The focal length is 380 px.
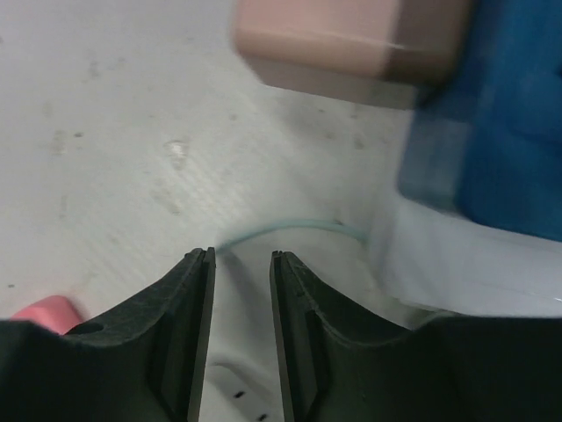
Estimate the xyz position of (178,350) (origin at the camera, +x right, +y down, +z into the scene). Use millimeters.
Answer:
(-24, 32, 86)

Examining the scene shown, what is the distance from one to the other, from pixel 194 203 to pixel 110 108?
57 mm

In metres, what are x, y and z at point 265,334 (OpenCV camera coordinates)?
(-0.007, 0.054, 0.166)

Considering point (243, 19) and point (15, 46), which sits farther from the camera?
point (15, 46)

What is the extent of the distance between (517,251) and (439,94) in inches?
3.75

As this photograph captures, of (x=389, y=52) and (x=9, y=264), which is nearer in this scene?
(x=389, y=52)

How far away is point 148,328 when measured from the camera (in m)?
0.069

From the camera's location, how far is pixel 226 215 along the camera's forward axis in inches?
6.33

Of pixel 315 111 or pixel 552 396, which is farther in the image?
pixel 315 111

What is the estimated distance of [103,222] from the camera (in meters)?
0.169

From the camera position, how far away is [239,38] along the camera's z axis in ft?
0.256

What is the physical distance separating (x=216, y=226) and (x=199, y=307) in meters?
0.047

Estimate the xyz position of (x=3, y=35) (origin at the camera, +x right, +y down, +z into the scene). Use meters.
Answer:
(-0.129, -0.081, 0.164)

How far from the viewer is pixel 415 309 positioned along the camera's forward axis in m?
0.155

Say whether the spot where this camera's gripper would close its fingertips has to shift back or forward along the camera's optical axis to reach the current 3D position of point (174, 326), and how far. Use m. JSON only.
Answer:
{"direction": "back", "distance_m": 0.069}

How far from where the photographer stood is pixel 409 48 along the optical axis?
0.236 feet

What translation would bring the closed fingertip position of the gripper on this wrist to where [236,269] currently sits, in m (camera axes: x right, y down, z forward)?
(-0.003, 0.007, 0.015)

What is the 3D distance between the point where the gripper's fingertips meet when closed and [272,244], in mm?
17

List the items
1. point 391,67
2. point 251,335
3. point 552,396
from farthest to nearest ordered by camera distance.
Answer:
point 251,335, point 391,67, point 552,396

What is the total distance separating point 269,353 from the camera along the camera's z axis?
16.6 centimetres

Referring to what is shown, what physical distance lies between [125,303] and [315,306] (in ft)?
0.148

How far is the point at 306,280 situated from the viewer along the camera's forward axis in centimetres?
10.7

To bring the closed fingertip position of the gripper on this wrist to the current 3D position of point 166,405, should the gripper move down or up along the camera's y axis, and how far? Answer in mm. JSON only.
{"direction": "down", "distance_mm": 21}

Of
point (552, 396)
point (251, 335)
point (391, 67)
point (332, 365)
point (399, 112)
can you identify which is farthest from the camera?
point (251, 335)

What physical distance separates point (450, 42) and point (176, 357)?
83 mm

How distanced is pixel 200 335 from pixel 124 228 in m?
0.072

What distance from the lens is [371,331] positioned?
2.87 inches
